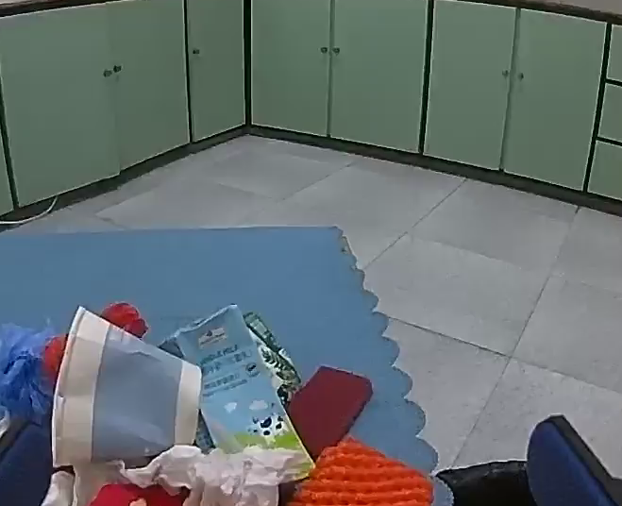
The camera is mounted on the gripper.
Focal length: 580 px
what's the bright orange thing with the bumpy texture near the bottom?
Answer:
Looks like a piece of chunky knitted or crocheted fabric.
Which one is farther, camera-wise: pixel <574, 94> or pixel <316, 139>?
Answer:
pixel <316, 139>
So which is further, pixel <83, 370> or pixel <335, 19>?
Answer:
pixel <335, 19>
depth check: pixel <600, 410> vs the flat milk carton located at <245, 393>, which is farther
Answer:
pixel <600, 410>
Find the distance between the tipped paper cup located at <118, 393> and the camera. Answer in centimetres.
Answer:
28
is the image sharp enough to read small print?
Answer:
No, it's a bit soft and grainy, so small print isn't readable.
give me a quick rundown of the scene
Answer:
A cluttered pile of items sits at the near end of a blue surface with a scalloped edge, including a paper cup, a printed carton, crumpled white material and some red and orange items. Behind it is a pale tiled floor with green cabinets along the walls. Dark blue gripper-like parts show at the lower left and right edges.
